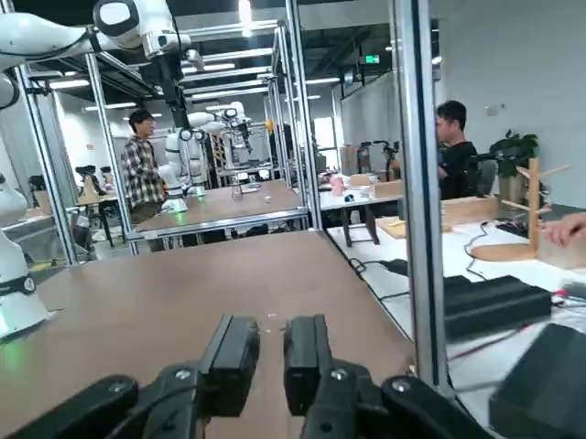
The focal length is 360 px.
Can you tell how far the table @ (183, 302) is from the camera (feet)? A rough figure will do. around 3 feet
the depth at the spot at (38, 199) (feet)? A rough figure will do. around 14 feet
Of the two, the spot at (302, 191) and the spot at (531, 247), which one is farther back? the spot at (302, 191)
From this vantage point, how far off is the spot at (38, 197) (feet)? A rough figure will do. around 14 feet
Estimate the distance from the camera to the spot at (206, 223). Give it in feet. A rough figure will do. around 8 feet
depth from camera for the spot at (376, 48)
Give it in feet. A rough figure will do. around 20 feet
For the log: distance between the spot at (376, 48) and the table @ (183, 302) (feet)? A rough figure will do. around 21 feet
